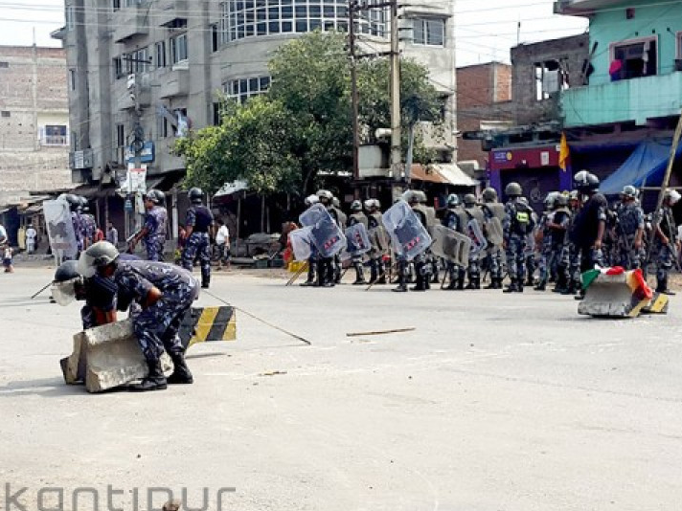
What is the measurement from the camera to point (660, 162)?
30.4 m

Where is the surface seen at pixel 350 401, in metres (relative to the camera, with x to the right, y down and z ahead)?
(0.07, 1.20, 8.92)

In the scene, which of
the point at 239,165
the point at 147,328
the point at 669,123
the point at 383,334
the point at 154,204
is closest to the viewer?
the point at 147,328

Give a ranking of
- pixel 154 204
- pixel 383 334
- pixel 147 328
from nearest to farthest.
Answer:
pixel 147 328
pixel 383 334
pixel 154 204

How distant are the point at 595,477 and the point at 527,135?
30.7 m

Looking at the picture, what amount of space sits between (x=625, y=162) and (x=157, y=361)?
983 inches

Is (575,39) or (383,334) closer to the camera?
(383,334)

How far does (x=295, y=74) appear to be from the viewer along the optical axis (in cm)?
3786

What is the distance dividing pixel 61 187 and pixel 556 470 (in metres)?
75.7

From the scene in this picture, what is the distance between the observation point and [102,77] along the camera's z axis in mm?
60483

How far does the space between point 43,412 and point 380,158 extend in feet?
94.0

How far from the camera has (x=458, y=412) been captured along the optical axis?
833cm

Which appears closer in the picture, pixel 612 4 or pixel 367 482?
pixel 367 482

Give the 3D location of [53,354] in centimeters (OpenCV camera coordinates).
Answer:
(-334, 115, 1258)

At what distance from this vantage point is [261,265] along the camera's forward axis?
121ft

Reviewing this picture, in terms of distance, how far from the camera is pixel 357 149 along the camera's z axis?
35.7 m

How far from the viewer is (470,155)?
5232 centimetres

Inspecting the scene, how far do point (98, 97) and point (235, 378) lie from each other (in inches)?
2085

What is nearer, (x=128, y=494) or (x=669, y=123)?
(x=128, y=494)

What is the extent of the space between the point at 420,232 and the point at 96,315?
11.4 metres

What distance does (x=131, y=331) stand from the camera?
9642 mm

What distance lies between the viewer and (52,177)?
79.7 meters

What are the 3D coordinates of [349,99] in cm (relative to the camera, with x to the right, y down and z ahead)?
(28, -537, 3726)
